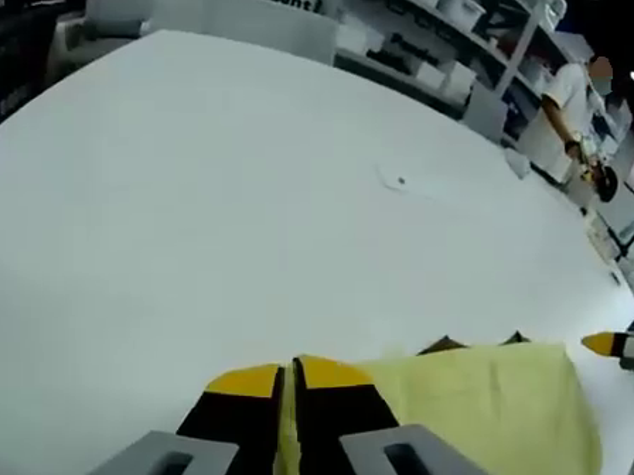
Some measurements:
the spot at pixel [469, 92] depth from viewpoint = 1982 mm
measured depth of the yellow cloth located at [496, 424] = 162 mm
the yellow cloth located at [496, 424]–the spot at pixel [353, 0] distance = 2650 mm
nearer of the spot at pixel [163, 159] and the spot at pixel [353, 0] = the spot at pixel [163, 159]
more remote of the spot at pixel [522, 123] and the spot at pixel [476, 423] = the spot at pixel [522, 123]
